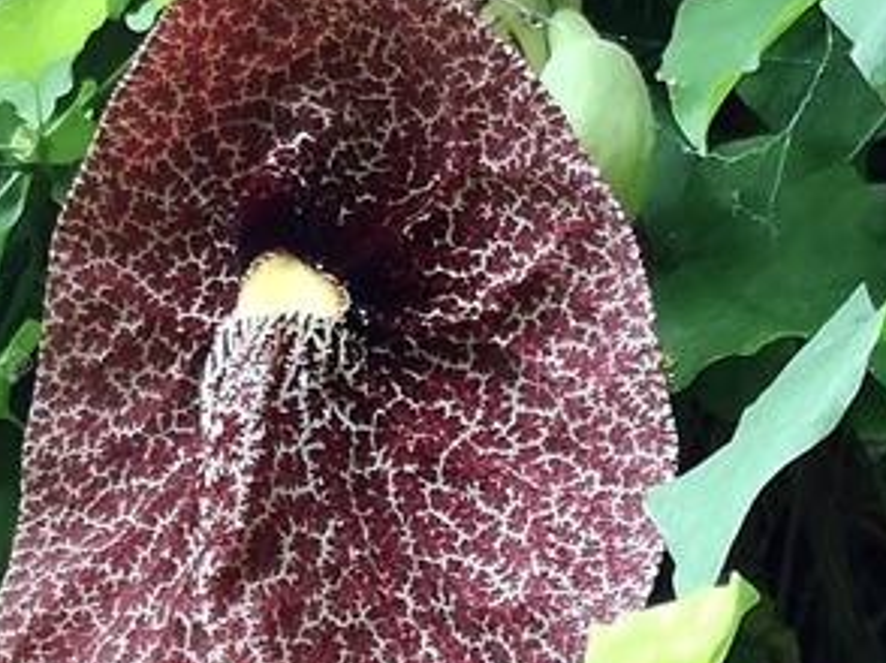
Question: Measure the yellow throat of flower for me, longest side. (Unit: centimetres) A rough figure will do.
Answer: 2

Question: If you measured straight from the yellow throat of flower @ 290,287 to the green leaf @ 827,381 with a ruler, what would you get? (Unit: centimetres) A rough figure will do.
Answer: 13

Question: Guess how far the yellow throat of flower is from the lens. (Unit: centimetres) A rough figure will do.
Answer: 70

Question: depth of the green leaf @ 827,381
(Unit: centimetres) A rough figure will do.
Answer: 61

